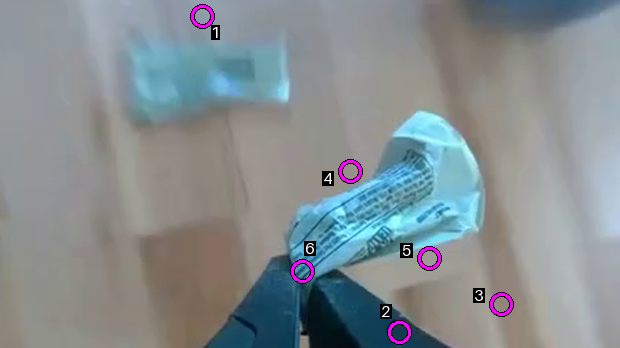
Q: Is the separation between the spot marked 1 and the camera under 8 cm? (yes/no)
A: no
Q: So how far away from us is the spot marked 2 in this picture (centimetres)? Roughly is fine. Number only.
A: 7
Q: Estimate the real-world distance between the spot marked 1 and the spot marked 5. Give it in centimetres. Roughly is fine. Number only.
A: 13
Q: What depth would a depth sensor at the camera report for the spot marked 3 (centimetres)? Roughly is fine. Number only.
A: 20
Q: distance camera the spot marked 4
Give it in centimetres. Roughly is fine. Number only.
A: 19
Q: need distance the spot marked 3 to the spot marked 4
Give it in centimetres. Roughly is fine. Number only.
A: 9
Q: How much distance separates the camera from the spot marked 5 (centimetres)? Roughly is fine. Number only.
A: 20
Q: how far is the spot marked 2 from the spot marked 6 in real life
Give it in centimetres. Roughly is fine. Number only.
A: 3
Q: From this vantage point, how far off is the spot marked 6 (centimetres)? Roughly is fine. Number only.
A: 10
